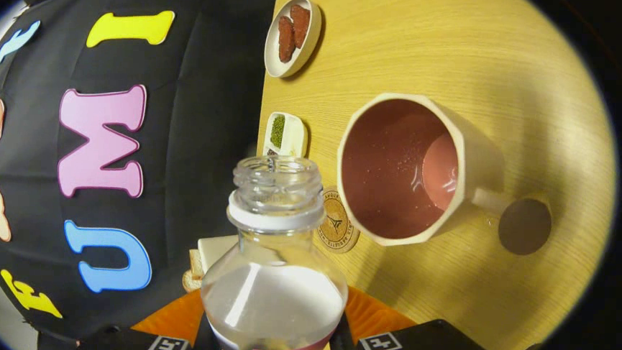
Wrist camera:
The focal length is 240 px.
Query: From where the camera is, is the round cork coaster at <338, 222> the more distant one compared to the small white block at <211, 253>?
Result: no
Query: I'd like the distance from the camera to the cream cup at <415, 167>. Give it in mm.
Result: 176 mm
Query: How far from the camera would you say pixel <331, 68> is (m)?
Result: 0.336 m
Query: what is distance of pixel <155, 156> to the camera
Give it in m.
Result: 0.544 m
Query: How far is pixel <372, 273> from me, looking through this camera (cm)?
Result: 24.9 cm
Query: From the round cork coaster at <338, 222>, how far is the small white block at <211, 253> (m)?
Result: 0.256 m
